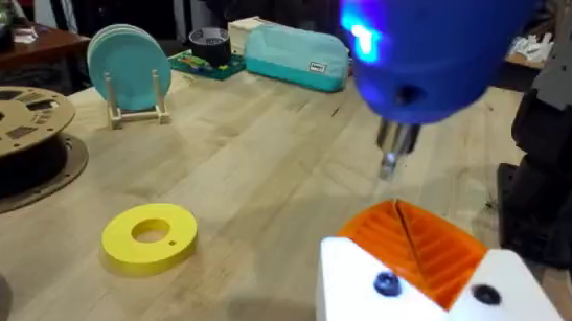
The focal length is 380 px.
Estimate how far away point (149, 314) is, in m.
0.322
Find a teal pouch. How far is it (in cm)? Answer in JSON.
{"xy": [300, 56], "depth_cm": 76.6}
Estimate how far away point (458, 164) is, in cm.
57.2
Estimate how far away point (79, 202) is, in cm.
43.2
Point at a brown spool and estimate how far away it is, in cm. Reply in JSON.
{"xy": [28, 158], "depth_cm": 42.2}
